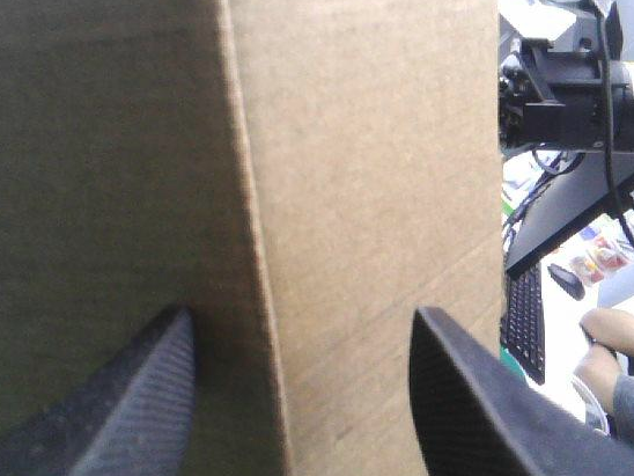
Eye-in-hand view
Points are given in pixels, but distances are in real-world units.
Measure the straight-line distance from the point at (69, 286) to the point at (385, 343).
Straight line: 7.9 centimeters.
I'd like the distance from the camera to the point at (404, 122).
Close to 14.5 centimeters.
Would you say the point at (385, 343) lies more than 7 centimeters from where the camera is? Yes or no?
yes
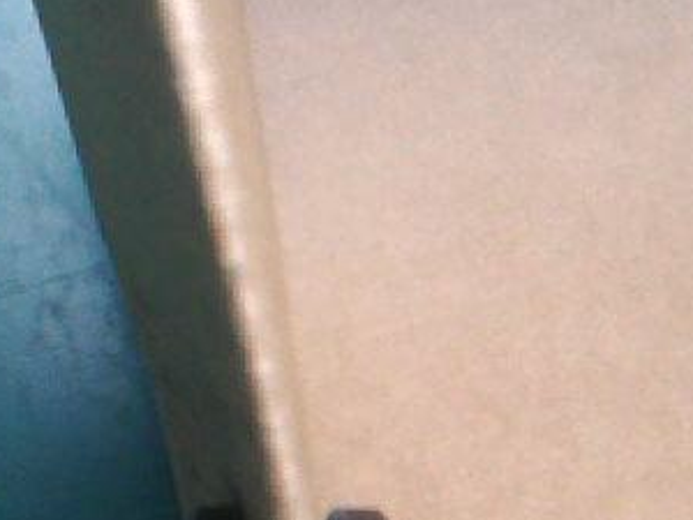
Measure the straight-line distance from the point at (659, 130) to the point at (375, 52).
Straight line: 5.6 centimeters.
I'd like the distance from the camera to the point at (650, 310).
Close to 21.7 centimeters.
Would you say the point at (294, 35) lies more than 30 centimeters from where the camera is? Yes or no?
no
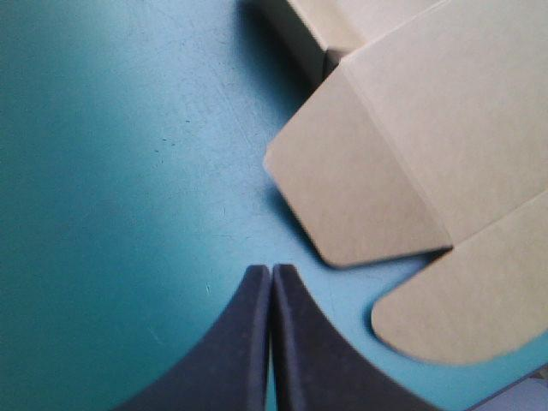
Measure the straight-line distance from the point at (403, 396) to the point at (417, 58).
Straight line: 26.1 centimeters.
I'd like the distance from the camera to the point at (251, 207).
Close to 37.5 centimeters.
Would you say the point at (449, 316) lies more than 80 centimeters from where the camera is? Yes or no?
no
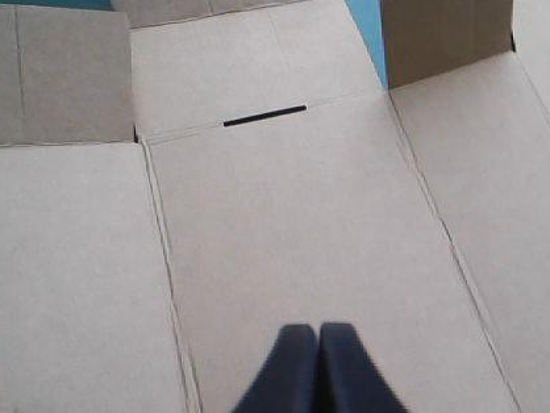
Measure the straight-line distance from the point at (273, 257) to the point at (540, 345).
Straight line: 16.6 centimeters.
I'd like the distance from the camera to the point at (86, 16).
Close to 43.3 centimeters.
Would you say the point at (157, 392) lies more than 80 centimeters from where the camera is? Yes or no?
no
